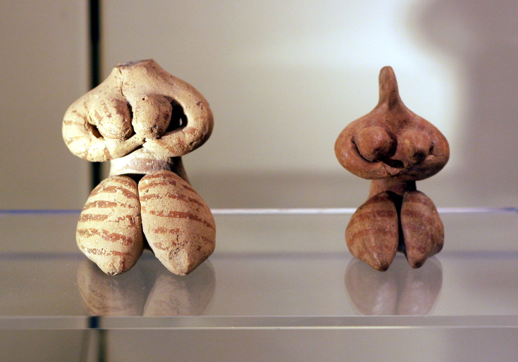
The reddish clay figurine near [393, 179] is roughly 36 mm across.
From the image, the width of the beige clay figurine near [142, 169] is estimated at 48 mm.
The estimate for the length of the beige clay figurine near [142, 169] is 75 mm.
The object referred to as the reddish clay figurine near [393, 179] is roughly 74 mm long.
In this image, the depth of the reddish clay figurine near [393, 179] is roughly 316 mm.
The depth at the beige clay figurine near [142, 169] is 305 mm.
